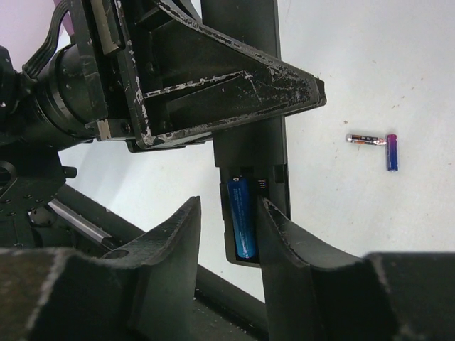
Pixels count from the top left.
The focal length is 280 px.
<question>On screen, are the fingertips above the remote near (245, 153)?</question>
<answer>no</answer>
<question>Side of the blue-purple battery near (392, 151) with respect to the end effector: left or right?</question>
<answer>right</answer>
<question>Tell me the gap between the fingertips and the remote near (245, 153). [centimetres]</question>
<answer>2.9</answer>
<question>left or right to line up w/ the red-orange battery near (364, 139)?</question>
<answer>right</answer>
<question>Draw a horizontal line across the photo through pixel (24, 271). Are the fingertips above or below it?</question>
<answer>above</answer>
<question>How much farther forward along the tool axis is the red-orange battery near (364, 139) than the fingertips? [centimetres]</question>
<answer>15.7</answer>
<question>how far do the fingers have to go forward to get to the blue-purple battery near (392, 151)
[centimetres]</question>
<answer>13.7</answer>
